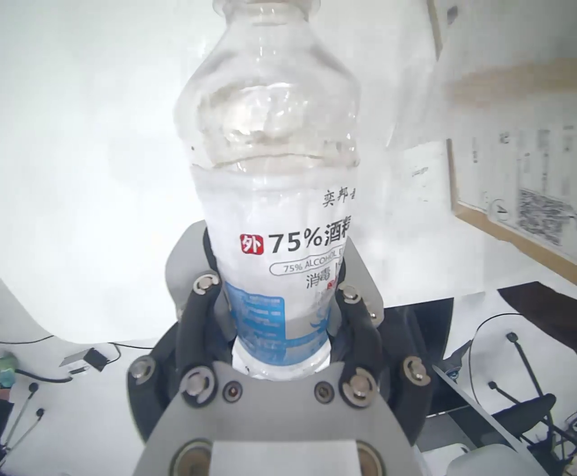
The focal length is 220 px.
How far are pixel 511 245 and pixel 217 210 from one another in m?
0.303

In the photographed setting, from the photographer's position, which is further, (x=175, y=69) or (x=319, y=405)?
(x=175, y=69)

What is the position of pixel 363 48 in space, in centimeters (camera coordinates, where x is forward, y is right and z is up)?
(13.2, 5.4, 12.5)

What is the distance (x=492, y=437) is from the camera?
1.556 feet

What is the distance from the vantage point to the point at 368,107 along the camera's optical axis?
149mm

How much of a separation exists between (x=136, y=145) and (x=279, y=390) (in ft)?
0.581

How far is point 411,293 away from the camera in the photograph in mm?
223

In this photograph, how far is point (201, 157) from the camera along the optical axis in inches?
2.58

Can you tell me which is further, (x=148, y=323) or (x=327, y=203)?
(x=148, y=323)

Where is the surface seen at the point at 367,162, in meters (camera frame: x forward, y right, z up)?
(0.167, 0.069, 0.062)

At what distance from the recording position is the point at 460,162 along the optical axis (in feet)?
0.518

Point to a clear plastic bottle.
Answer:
(270, 179)

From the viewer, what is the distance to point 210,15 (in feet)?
0.392

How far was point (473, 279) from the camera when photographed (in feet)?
0.738

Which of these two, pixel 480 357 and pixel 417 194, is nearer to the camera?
pixel 417 194

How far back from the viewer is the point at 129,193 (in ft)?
0.540

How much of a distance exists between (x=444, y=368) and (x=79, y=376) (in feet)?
6.241

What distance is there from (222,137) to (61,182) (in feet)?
0.614
